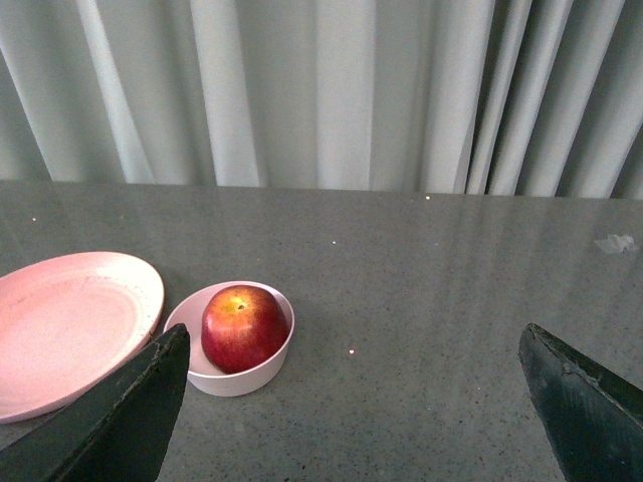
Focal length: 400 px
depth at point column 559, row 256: 21 inches.
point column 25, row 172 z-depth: 30 inches.
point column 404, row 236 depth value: 23 inches.
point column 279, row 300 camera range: 16 inches.
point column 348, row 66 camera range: 23 inches.
